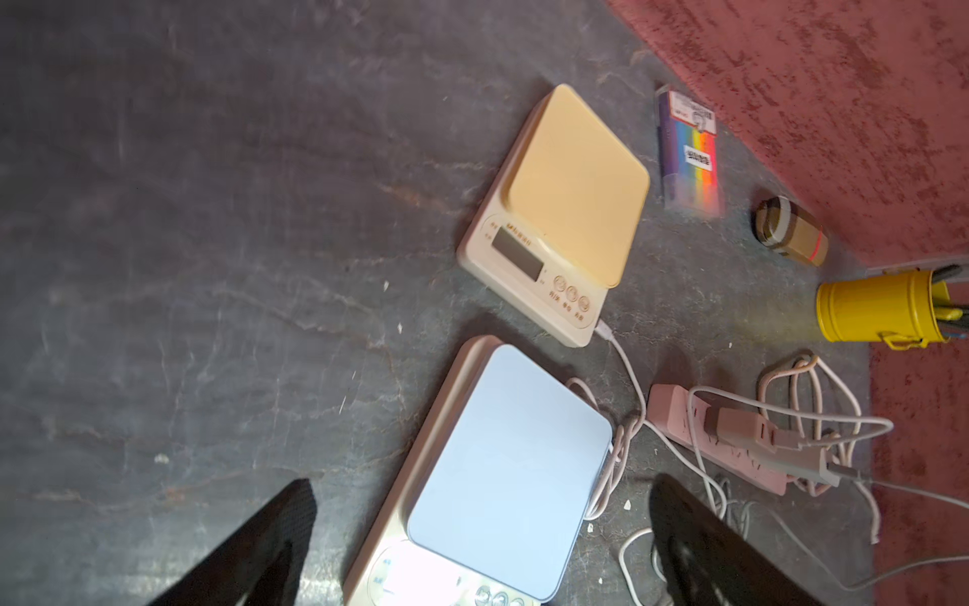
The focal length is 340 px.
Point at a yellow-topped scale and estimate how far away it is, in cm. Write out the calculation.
Position in the image: (572, 210)
Endpoints: (515, 308), (611, 131)
Size in the image = sqrt((611 - 515)**2 + (308 - 131)**2) = 201 px
Real size ~ 17.6 cm
Depth = focal length * real size / size in the image = 340 * 17.6 / 201 = 29.8 cm
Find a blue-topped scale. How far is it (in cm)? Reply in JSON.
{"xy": [504, 471], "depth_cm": 22.6}
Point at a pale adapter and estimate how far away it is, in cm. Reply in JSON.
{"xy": [745, 424], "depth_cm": 31.3}
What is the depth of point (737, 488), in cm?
40.5
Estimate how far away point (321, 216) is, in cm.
22.1
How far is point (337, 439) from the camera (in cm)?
21.1
